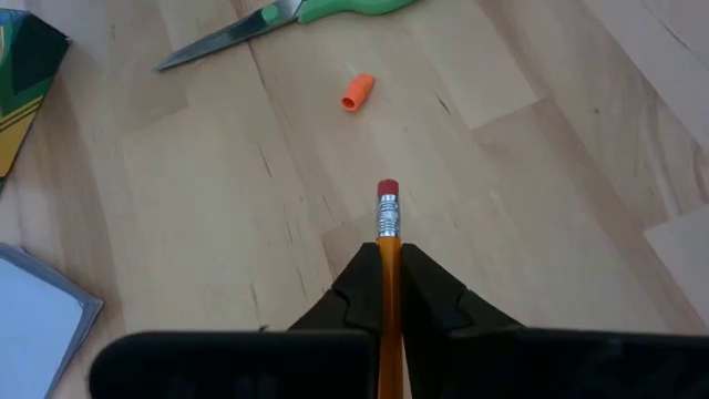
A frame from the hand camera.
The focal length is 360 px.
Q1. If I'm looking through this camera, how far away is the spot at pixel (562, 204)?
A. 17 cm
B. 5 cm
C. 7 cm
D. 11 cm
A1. A.

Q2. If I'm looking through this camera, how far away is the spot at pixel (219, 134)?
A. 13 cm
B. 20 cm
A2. B.

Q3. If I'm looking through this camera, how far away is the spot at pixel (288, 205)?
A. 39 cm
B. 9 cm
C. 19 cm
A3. C.

